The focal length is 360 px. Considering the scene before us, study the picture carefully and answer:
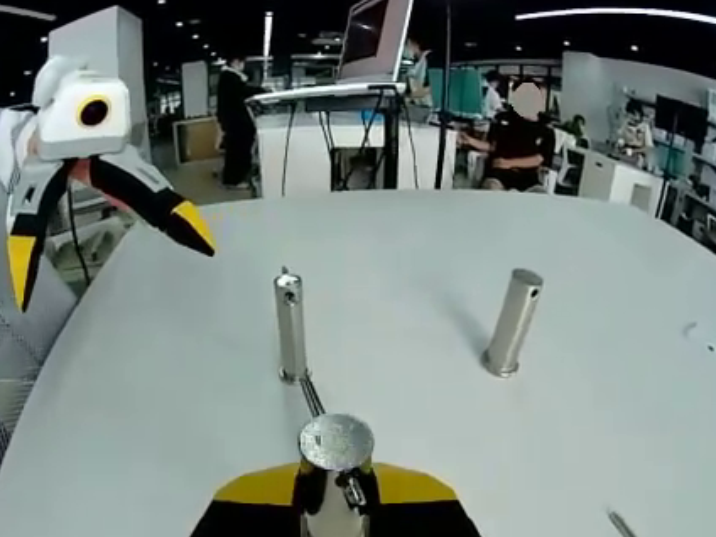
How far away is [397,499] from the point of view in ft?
0.265

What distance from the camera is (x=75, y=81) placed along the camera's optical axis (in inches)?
6.63

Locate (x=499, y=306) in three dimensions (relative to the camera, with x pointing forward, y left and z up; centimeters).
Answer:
(27.7, -11.6, -2.8)

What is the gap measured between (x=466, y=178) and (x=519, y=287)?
235.1 cm

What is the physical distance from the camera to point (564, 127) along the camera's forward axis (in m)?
3.475

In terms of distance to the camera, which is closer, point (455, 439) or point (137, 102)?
point (455, 439)

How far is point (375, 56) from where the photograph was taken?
63.1cm

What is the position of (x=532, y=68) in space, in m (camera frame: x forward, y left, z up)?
(4.563, -2.826, 3.214)

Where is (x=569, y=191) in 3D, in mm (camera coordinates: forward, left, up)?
(3064, -2105, 805)

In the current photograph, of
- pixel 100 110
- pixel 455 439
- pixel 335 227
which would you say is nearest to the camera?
pixel 455 439

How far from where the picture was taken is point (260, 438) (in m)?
0.156

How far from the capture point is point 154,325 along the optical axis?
0.762 feet

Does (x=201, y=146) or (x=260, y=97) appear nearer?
(x=260, y=97)

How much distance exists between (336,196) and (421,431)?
0.420 meters

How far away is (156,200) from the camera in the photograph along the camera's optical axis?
0.795ft

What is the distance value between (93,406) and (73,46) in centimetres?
473.7

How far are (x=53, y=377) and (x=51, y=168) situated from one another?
0.508ft

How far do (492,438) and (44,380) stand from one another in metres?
0.284

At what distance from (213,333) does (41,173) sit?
18.4cm

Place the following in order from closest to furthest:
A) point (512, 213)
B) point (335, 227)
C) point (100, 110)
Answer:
point (100, 110) → point (335, 227) → point (512, 213)

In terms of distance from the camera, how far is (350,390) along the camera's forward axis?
0.190 metres

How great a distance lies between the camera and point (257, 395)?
0.181m
